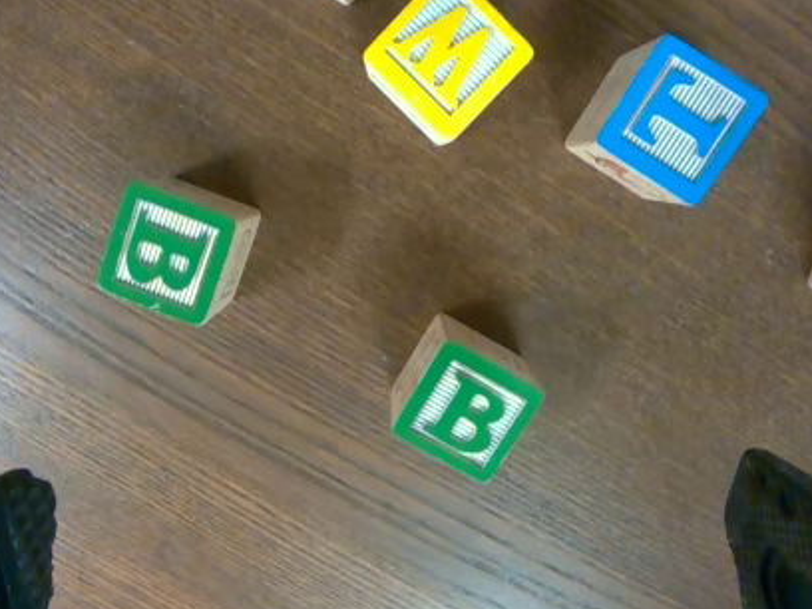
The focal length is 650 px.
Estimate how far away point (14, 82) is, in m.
0.190
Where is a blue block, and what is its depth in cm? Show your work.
Location: (677, 128)
Endpoints: (644, 176), (720, 64)
Size in the image = √((720 - 644)² + (176 - 64)²) = 135 px
True size ≈ 3.1 cm
Depth = focal length · true size / size in the image = 650 · 3.1 / 135 = 14.9 cm
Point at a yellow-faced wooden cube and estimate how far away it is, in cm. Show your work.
Location: (446, 56)
Endpoints: (397, 104), (493, 9)
Size in the image = √((493 - 397)² + (104 - 9)²) = 135 px
True size ≈ 3.1 cm
Depth = focal length · true size / size in the image = 650 · 3.1 / 135 = 14.9 cm
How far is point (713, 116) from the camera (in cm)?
15.2
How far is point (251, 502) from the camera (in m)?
0.208
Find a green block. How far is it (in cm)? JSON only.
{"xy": [182, 237], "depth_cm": 16.4}
